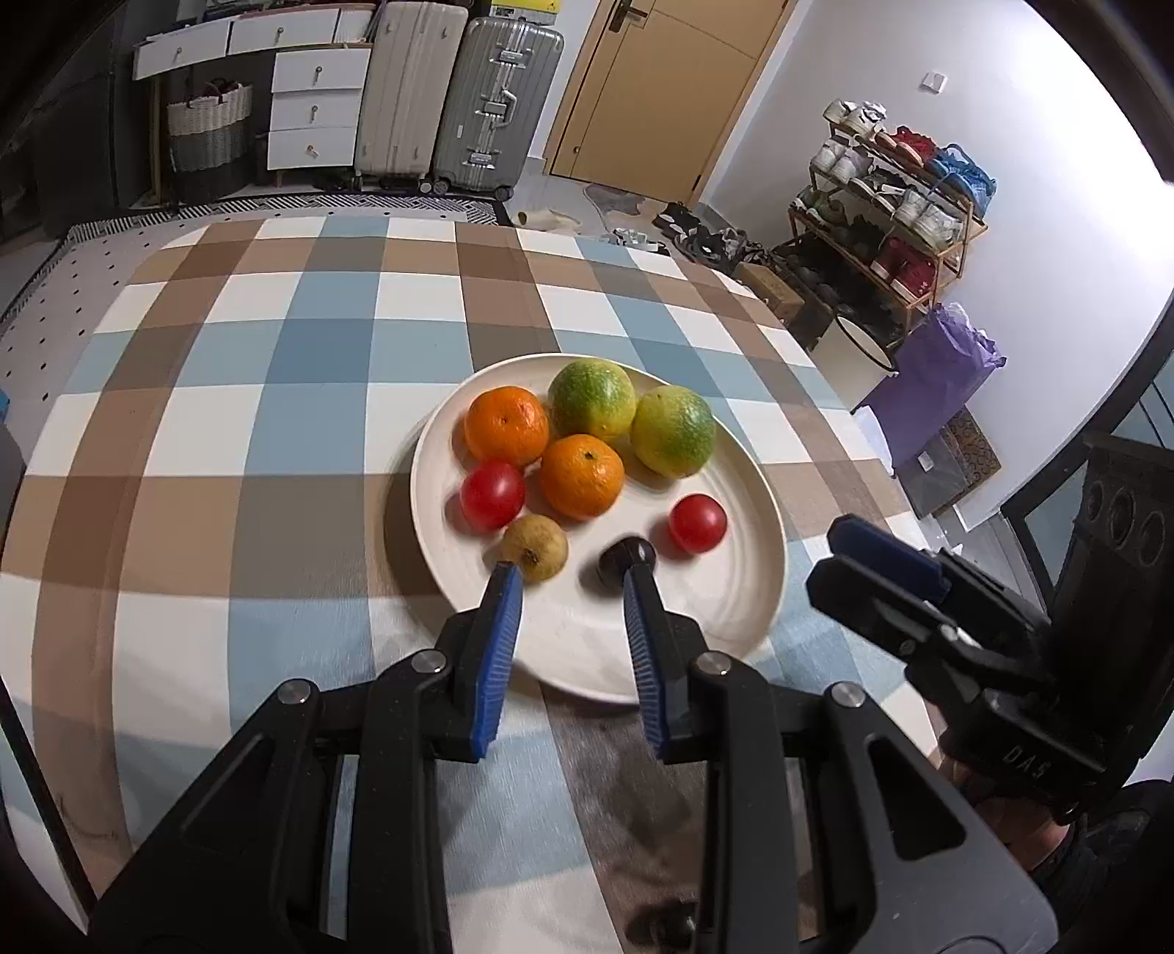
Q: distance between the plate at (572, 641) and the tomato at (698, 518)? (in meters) 0.088 m
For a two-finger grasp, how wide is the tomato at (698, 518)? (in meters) 0.030 m
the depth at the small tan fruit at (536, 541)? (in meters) 0.183 m
